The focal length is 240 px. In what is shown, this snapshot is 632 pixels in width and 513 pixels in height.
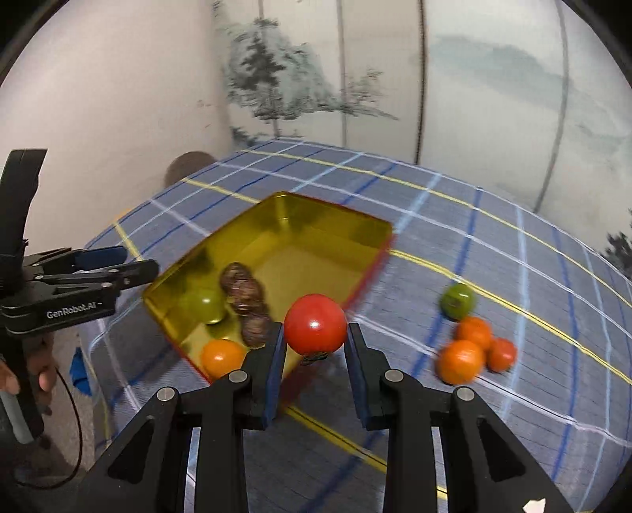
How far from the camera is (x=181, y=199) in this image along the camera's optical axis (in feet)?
1.505

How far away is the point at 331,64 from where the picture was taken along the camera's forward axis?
2.861 feet

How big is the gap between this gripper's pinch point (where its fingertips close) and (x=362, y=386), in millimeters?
57

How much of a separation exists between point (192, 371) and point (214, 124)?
187.9 centimetres

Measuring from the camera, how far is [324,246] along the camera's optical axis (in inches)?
12.19

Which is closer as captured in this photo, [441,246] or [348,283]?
[348,283]

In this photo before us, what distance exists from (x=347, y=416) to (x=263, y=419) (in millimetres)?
129

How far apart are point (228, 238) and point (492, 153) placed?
2.747 ft

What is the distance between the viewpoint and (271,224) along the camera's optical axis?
342mm

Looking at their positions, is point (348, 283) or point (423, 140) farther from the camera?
point (423, 140)

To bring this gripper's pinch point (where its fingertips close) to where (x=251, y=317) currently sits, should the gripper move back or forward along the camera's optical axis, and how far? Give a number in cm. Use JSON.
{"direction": "forward", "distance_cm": 8.1}

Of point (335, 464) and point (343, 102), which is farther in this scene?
point (343, 102)

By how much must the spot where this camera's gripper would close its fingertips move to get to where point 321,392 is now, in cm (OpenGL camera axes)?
(0.5, -6.6, -5.2)

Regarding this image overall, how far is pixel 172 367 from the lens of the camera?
198mm

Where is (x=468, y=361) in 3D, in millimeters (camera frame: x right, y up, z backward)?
(121, -73, -152)

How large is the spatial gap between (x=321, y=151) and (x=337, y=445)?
63.6 centimetres

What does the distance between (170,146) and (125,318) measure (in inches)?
63.77

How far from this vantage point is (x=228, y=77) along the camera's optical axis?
1233mm

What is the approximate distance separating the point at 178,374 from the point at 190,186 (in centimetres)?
46.9

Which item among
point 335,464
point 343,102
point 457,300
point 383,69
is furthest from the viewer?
point 343,102

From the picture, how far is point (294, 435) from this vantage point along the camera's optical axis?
6.08 inches

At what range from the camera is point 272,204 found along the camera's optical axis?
0.327 metres

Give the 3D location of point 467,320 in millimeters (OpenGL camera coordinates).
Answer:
(142, -48, -188)

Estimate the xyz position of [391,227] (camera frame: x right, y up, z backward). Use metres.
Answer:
(0.085, 0.044, -0.253)

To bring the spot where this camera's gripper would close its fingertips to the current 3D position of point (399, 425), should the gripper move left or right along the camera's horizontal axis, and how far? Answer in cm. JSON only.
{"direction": "right", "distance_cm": 2.3}

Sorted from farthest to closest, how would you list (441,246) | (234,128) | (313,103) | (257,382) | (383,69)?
(234,128) > (313,103) > (383,69) > (441,246) > (257,382)

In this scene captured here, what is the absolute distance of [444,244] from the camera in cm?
30.4
